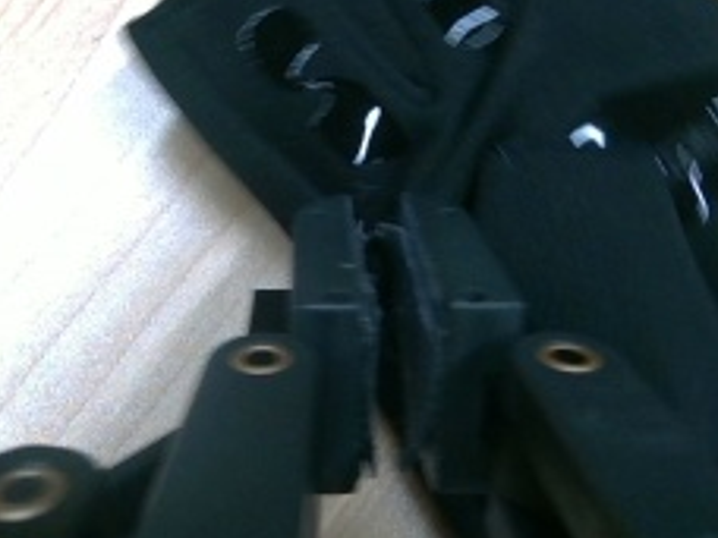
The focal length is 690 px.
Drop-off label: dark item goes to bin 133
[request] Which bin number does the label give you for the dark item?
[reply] Bin 133
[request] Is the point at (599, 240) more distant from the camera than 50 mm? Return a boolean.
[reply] True
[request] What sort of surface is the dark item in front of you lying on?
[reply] It is lying on a pale surface with a wood-like grain.
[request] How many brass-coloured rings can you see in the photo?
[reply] There are three brass-coloured rings.
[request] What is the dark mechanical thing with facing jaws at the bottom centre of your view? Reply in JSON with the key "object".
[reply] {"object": "robot gripper"}
